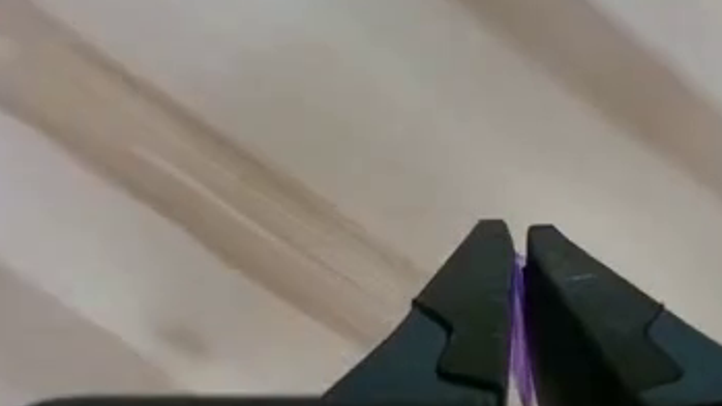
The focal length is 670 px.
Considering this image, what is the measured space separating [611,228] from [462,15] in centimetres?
6.0

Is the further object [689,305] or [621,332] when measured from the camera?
[689,305]

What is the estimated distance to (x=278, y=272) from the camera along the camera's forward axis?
0.163 meters

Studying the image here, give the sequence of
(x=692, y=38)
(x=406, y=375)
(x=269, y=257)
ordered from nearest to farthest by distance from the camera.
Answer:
(x=406, y=375), (x=692, y=38), (x=269, y=257)

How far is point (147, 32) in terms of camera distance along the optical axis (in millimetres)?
151

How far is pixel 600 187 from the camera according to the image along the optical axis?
149mm

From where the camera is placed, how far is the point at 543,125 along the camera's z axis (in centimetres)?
14.7

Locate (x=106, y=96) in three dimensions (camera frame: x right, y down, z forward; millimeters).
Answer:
(-55, -24, 156)

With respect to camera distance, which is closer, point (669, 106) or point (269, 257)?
point (669, 106)

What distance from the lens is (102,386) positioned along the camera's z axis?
0.176m

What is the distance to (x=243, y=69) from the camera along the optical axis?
151 millimetres

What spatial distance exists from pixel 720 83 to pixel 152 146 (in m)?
0.129

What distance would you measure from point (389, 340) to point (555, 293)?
2.4 cm

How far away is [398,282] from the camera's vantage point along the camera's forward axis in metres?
0.161

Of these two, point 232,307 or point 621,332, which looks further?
point 232,307

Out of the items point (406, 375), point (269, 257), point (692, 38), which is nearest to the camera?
point (406, 375)

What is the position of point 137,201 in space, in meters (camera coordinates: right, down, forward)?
(-0.050, -0.001, 0.162)

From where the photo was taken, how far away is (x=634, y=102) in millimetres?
143

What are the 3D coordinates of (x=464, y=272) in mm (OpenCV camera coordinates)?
(13, 9, 85)

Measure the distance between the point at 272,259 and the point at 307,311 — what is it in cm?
1.5

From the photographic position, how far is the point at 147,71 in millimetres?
154

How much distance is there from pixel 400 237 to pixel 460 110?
0.032 meters

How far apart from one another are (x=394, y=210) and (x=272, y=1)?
5.3 cm
